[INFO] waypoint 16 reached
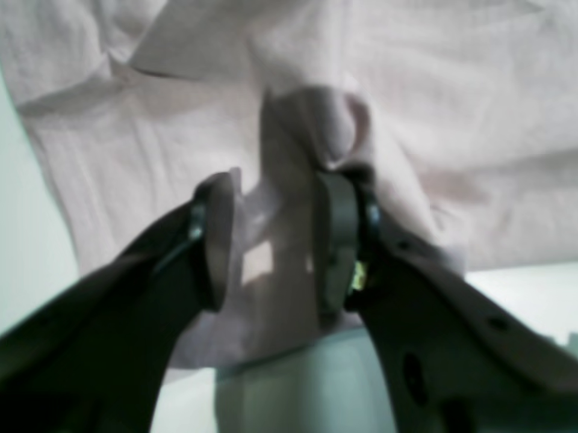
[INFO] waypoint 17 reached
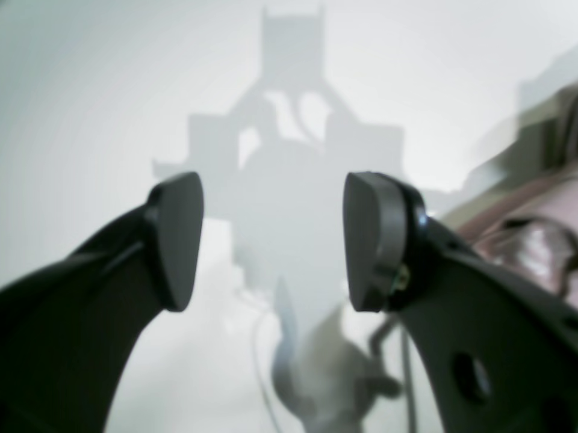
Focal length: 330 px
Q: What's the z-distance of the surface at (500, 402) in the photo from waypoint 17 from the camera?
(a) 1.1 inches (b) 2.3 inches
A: b
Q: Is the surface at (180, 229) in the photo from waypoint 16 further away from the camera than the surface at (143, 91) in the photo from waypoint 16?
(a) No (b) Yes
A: a
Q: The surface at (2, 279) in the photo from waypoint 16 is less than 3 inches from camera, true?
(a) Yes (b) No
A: b
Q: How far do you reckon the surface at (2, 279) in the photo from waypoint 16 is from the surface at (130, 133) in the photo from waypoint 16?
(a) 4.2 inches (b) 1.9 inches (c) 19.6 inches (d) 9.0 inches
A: a
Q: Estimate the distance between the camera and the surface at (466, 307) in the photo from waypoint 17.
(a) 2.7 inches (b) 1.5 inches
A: a
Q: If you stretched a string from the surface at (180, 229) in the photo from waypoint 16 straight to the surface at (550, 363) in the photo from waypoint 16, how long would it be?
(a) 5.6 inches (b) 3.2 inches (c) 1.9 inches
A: b
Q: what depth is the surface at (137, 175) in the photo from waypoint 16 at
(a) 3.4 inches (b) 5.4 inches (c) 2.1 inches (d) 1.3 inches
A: b
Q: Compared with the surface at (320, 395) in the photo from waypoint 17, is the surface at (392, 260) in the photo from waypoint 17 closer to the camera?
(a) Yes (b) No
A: a
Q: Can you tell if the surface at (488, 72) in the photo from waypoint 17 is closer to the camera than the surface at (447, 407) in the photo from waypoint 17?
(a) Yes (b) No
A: b
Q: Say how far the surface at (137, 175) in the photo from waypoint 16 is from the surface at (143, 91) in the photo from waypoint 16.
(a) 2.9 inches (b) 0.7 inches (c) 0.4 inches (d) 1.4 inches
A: d
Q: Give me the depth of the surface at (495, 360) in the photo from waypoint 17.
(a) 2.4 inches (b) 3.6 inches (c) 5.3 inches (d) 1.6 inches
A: a
